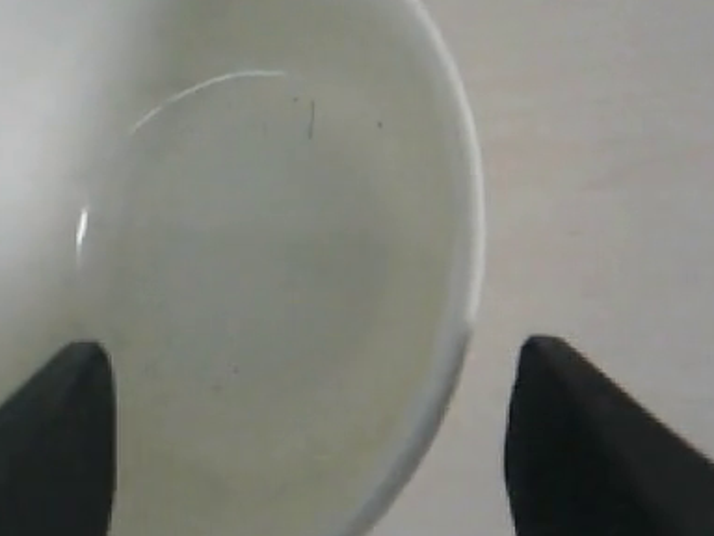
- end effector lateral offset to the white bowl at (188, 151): left: 2.7cm
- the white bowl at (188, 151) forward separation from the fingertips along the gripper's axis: 10.3cm
